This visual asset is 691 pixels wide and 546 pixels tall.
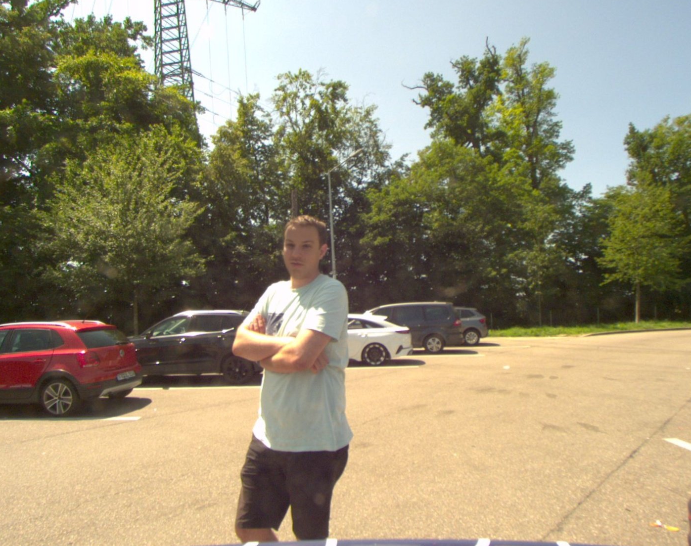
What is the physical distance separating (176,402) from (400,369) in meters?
6.04

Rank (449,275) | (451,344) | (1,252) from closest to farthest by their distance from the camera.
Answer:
(451,344), (1,252), (449,275)

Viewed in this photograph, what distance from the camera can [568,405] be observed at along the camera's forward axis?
23.7 feet

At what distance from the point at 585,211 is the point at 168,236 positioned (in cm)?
3253

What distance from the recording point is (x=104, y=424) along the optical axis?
671 centimetres

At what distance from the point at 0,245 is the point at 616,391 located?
924 inches

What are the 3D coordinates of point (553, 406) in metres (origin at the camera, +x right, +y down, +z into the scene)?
(3.40, 2.19, 7.28)

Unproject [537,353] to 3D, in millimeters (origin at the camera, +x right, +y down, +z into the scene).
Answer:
(6352, 2708, 14848)

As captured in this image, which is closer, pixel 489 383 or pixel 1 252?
pixel 489 383

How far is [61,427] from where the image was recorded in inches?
255

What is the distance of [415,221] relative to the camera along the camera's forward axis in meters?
32.3

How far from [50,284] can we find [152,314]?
528 cm

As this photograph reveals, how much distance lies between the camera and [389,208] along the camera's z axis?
27.3 metres

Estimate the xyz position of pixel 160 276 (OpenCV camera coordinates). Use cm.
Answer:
(-671, 18, 1618)

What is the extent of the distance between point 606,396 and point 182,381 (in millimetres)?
8186

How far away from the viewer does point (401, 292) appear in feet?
86.6

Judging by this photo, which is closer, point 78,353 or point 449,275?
point 78,353

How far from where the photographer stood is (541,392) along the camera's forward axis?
8281 mm

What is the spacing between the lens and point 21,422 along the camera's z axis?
6953 mm

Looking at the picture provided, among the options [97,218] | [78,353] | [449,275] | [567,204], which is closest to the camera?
[78,353]

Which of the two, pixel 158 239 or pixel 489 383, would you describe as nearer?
pixel 489 383

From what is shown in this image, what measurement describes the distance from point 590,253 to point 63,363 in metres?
35.9

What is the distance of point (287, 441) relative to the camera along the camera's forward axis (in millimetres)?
1718
